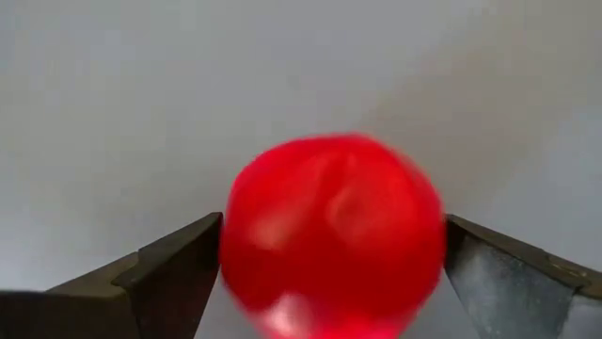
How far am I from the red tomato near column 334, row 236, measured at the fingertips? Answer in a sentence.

From the end effector fingertips to the red tomato near column 334, row 236 it is 2.8 cm.

